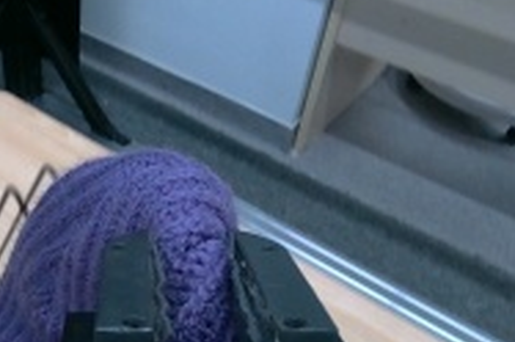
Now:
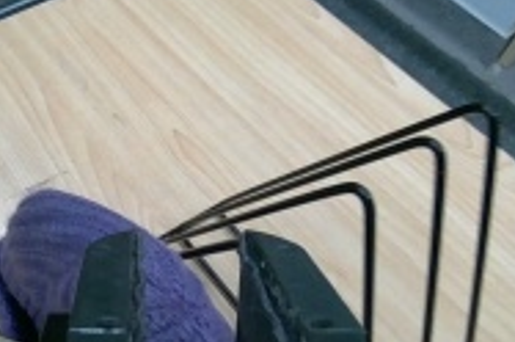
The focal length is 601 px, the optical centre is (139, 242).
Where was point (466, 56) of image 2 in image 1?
[268, 147]
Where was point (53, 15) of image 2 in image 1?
out of view
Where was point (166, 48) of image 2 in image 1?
out of view
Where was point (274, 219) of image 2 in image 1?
hidden
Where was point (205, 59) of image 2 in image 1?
out of view
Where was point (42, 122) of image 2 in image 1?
out of view
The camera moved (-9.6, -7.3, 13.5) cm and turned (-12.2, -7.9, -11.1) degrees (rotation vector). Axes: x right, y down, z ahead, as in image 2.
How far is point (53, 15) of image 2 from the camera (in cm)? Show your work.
In image 1: out of view, so can't triangulate
Depth ≈ 46.1 cm
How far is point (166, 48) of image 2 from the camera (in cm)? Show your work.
In image 1: out of view, so can't triangulate
Depth ≈ 44.7 cm
